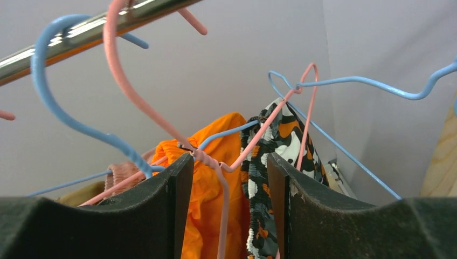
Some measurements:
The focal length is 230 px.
Suppose the image is mirrored so that its left and right trade places. Is the clothes rail at (x=83, y=37) then on the right or left side?
right

A stop to keep the clothes rail at (x=83, y=37) from being dragged toward the gripper should go on which side of the clothes rail at (x=83, y=37), right or left, in the camera's view?
right

